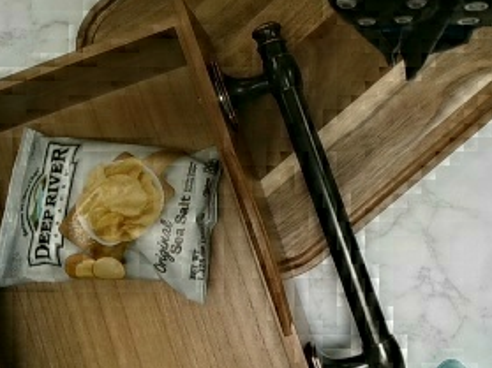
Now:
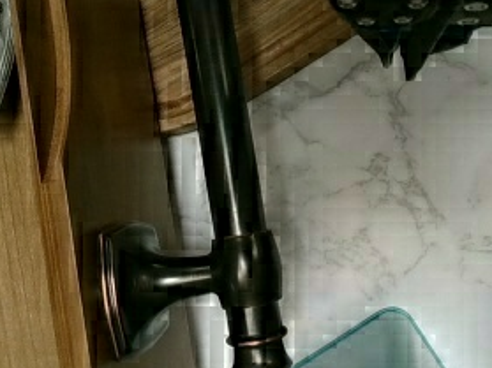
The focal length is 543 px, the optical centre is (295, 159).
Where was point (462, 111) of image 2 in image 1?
[467, 235]
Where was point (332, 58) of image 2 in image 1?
[385, 214]
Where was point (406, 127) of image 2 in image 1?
[436, 249]
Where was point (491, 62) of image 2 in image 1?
[478, 204]
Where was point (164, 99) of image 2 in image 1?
[290, 256]
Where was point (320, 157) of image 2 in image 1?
[388, 275]
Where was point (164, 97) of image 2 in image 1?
[289, 255]
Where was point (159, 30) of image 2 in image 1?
[279, 215]
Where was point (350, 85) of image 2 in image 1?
[397, 228]
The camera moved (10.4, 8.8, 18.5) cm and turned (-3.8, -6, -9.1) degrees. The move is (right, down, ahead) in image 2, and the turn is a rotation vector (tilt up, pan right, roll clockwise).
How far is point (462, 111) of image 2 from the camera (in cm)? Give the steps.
Match in image 1: (467, 235)
Lens distortion: small
Without the rotation = (467, 235) rotated by (3.8, 6, 9.1) degrees = (518, 232)
Parallax in y = 232 - 111 = 121 px
Pixels from centre = 232 - 159 = 73 px
Depth = (focal length * move down - pixels from centre * move ahead) / parallax = (543 * 8.8 - 73 * 18.5) / 121 = (4778.4 - 1350.5) / 121 = 3427.9 / 121 = 28.3 cm
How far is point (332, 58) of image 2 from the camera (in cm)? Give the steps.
Match in image 1: (385, 214)
Lens distortion: small
Without the rotation = (385, 214) rotated by (3.8, 6, 9.1) degrees = (437, 197)
Parallax in y = 197 - 58 = 139 px
Pixels from centre = 197 - 159 = 38 px
Depth = (focal length * move down - pixels from centre * move ahead) / parallax = (543 * 8.8 - 38 * 18.5) / 139 = (4778.4 - 703) / 139 = 4075.4 / 139 = 29.3 cm
